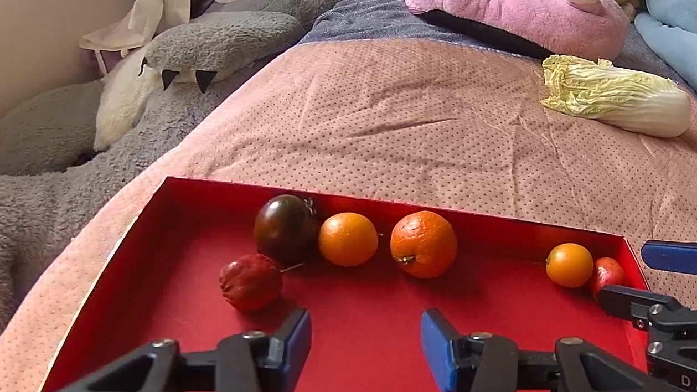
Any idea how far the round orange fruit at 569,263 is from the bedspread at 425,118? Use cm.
It comes to 20.3 cm.
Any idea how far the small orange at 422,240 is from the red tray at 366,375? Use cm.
It comes to 8.2 cm.
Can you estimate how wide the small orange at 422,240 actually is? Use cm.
3.9 cm wide.
